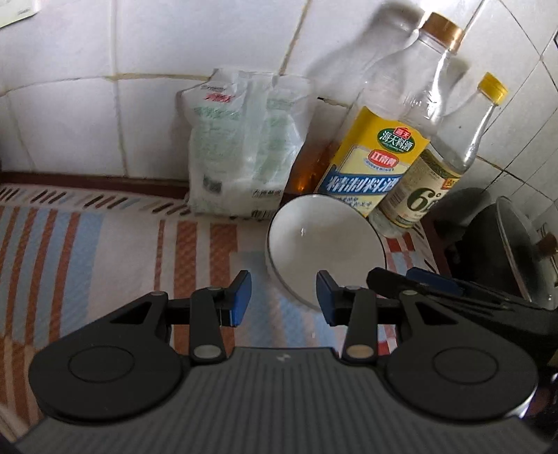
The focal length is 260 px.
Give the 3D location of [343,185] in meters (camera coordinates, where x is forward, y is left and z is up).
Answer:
(0.247, -0.059, 0.030)

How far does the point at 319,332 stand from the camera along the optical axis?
0.778 feet

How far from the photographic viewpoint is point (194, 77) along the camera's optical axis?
193mm

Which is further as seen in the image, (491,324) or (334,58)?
(334,58)

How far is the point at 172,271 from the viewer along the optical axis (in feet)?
0.744

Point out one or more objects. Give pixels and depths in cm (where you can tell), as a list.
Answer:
- white plastic bag [240, 147]: 22.6 cm
- glass lid [523, 251]

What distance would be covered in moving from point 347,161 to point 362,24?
12.5cm

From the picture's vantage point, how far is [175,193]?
0.278 meters

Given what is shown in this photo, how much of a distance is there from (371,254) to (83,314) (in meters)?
0.283

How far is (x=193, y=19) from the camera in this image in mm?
148

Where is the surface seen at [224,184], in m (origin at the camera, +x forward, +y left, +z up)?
(0.235, 0.053, 0.030)

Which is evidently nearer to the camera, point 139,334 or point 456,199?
point 139,334

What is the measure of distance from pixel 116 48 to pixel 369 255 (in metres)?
0.301

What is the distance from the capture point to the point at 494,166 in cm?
34.1

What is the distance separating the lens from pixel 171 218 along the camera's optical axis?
0.844ft

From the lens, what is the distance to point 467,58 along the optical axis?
0.601 ft

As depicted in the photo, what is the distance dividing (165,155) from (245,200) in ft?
0.347

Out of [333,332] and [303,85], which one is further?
[333,332]
